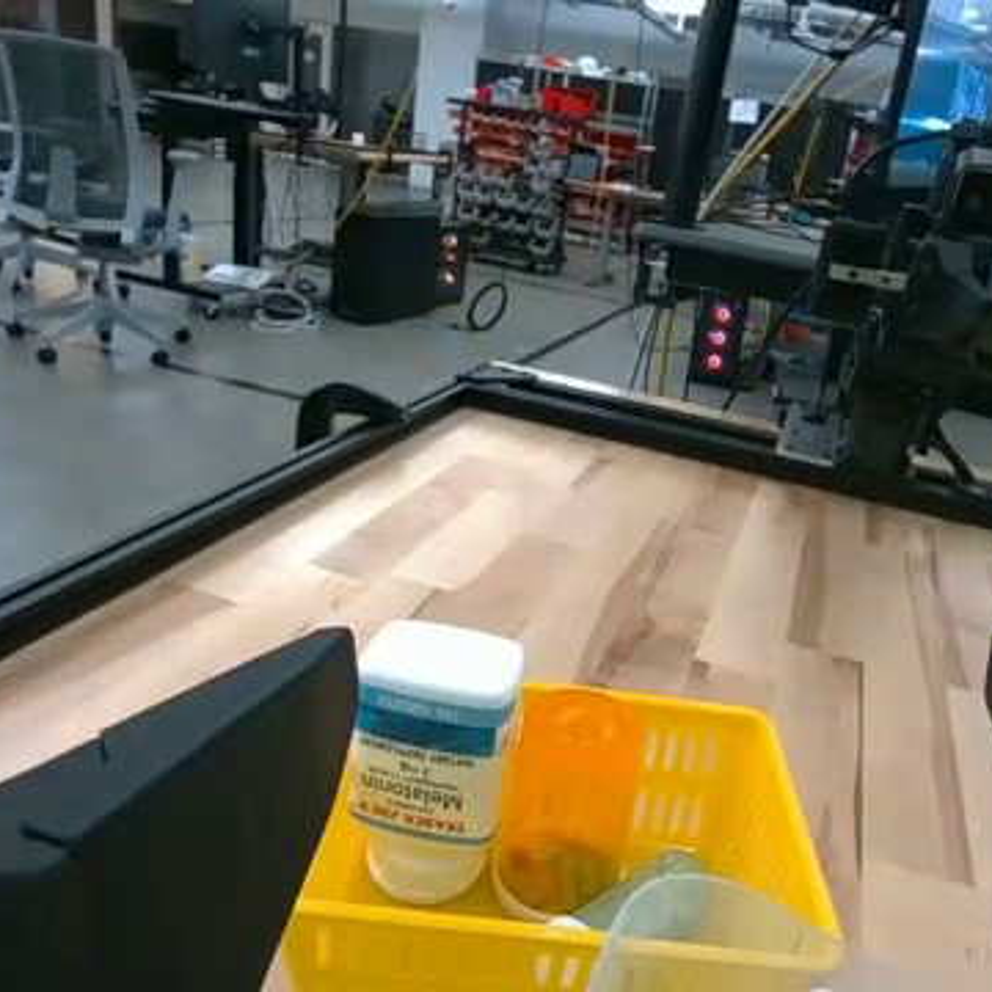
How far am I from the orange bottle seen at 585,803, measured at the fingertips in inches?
7.9 inches away.
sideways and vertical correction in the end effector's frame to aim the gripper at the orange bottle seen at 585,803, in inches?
To center the orange bottle seen at 585,803 on the tool axis, the gripper moves 0.6 inches to the left and 5.4 inches down.
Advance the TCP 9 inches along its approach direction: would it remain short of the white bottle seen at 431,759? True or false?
false
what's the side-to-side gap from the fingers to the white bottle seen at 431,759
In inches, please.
Close to 2.3 inches to the left.
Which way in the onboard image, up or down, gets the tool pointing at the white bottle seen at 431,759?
Shift down, then it points at the white bottle seen at 431,759.
